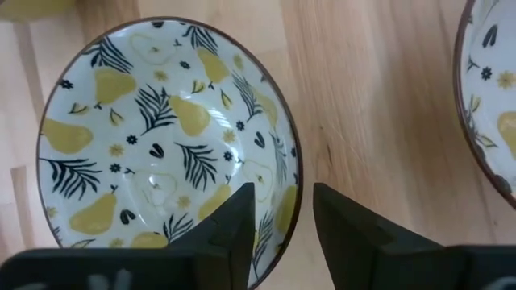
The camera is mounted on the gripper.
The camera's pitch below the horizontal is 76°.
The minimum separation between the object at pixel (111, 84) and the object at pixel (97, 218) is 1.7 in.
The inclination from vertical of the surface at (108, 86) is 31°.
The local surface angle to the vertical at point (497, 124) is 76°.
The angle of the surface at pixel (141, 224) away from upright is 45°.
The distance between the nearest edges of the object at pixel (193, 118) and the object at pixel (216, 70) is 0.7 in.
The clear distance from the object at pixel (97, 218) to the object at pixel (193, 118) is 1.9 in.
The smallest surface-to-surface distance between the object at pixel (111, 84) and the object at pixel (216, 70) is 1.4 in.
